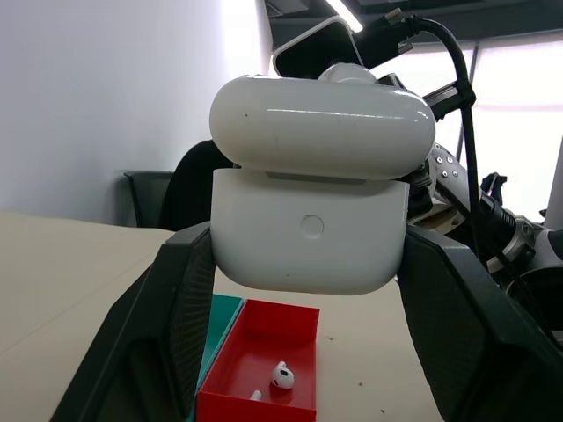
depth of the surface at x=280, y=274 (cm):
8.8
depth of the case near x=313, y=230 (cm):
8.7
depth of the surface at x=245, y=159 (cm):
7.9
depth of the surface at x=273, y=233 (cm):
8.7
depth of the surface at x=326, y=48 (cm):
20.1
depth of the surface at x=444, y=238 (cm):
8.2
